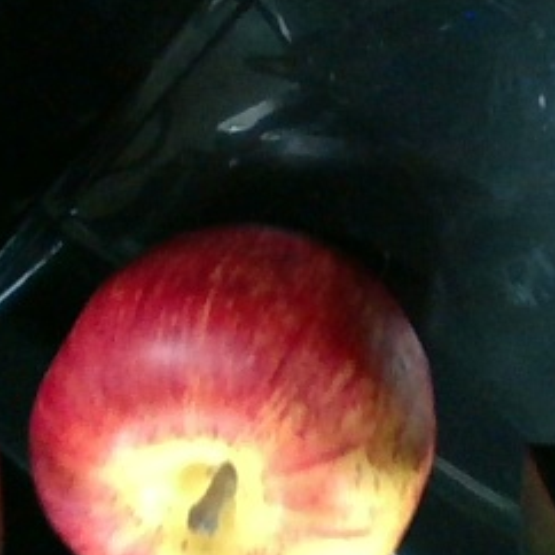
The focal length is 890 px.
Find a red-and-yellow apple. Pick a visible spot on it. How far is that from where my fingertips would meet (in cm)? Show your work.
Where the fingertips would meet: at (261, 504), depth ≈ 16.4 cm
Red-and-yellow apple: at (232, 430), depth ≈ 13.9 cm
Forward = object depth - fingertip depth = 13.9 - 16.4 = -2.5 cm
Right of the fingertips ≈ -0.3 cm
Down from the fingertips ≈ -2.1 cm
Straight-line distance = √(forward² + right² + down²) = √((-2.5)² + (-0.3)² + (-2.1)²) = 3.3 cm
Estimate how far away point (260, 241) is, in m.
0.161
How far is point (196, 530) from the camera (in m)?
0.144
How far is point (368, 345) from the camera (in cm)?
15.1
